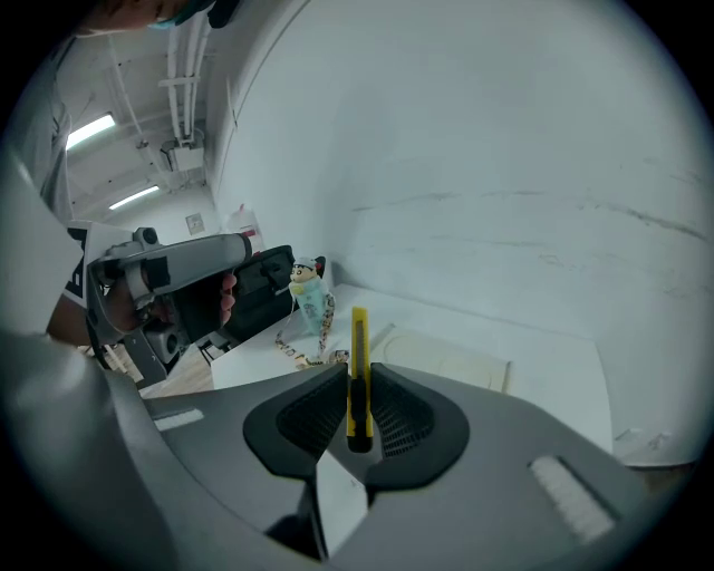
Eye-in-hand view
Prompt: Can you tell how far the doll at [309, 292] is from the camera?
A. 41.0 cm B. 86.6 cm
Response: A.

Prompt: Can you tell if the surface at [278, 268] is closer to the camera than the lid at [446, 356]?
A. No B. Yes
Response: A.

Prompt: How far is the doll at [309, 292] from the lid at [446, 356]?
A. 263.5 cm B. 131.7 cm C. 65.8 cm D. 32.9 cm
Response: D.

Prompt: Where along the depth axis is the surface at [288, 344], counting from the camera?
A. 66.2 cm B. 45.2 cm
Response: B.

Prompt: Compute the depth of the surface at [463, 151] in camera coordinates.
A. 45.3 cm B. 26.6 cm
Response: B.

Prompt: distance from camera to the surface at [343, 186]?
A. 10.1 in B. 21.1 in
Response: B.

